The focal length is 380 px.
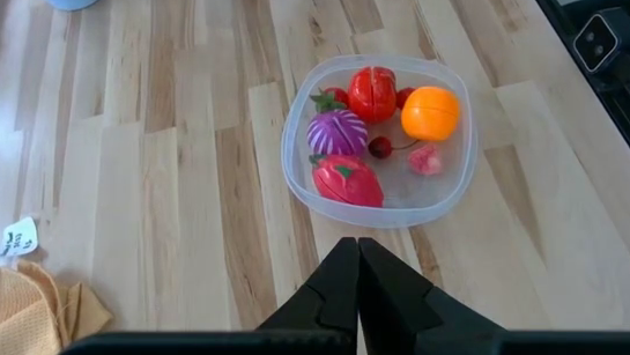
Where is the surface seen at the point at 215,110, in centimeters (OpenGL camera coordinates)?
(-11.3, 7.6, -43.5)

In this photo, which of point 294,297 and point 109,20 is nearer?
point 294,297

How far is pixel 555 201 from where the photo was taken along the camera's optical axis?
33.4 centimetres

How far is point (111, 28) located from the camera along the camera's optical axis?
521 mm

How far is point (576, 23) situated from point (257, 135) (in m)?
0.38

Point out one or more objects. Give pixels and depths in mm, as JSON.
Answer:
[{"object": "red tomato", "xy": [373, 93], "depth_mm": 356}]

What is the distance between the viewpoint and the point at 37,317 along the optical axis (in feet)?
1.13

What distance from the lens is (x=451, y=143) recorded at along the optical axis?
374mm

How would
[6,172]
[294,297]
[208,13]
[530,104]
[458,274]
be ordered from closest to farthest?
[294,297], [458,274], [530,104], [6,172], [208,13]

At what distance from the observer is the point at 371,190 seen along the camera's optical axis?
0.33m

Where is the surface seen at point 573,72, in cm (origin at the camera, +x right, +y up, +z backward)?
(27.7, 11.3, -39.0)

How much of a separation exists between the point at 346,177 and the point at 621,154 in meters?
0.27

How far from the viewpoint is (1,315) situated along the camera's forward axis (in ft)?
1.18

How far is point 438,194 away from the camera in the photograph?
1.157ft

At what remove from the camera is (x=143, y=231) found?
381 millimetres

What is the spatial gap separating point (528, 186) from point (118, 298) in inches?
15.80

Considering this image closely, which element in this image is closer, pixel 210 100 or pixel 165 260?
pixel 165 260

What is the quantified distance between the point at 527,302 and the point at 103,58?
0.56 m
